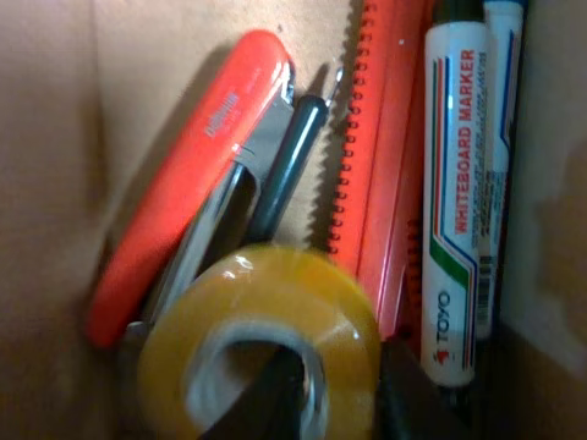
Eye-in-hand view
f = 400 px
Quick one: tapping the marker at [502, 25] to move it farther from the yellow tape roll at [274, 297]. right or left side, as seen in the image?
Left

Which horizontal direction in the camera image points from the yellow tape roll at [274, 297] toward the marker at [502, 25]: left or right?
Right

